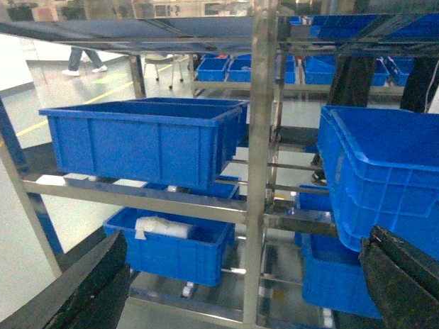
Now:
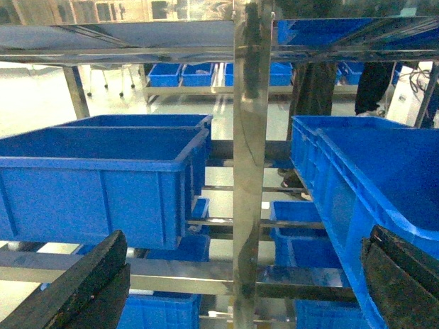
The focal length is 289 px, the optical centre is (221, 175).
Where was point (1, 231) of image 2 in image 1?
[86, 167]
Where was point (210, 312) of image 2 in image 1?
[232, 268]
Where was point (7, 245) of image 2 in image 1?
[88, 178]
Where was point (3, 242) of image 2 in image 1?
[85, 176]
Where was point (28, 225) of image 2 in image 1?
[104, 163]
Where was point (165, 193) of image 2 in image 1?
[203, 143]
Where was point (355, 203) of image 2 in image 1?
[343, 156]
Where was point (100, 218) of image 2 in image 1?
[154, 160]
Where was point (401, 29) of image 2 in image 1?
[387, 23]
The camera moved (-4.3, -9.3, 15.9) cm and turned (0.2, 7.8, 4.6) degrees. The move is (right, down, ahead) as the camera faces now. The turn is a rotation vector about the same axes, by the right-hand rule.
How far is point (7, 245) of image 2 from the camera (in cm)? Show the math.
Match in image 1: (88, 178)
Lens distortion: small
Without the rotation = (88, 178) rotated by (-0.2, -7.8, -4.6) degrees = (38, 192)
Parallax in y = 192 - 245 = -53 px
Pixels from centre = 192 - 175 = 17 px
Depth = (focal length * move down - pixels from centre * move ahead) / parallax = (289 * (-9.3) - 17 * 15.9) / (-53) = (-2687.7 - 270.3) / (-53) = -2958 / (-53) = 55.8 cm
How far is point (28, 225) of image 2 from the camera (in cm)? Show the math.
Match in image 1: (104, 163)
Lens distortion: small
Without the rotation = (104, 163) rotated by (-0.2, -7.8, -4.6) degrees = (55, 175)
Parallax in y = 175 - 225 = -50 px
Pixels from centre = 175 - 175 = 0 px
Depth = (focal length * move down - pixels from centre * move ahead) / parallax = (289 * (-9.3) - 0 * 15.9) / (-50) = (-2687.7 - 0) / (-50) = -2687.7 / (-50) = 53.8 cm
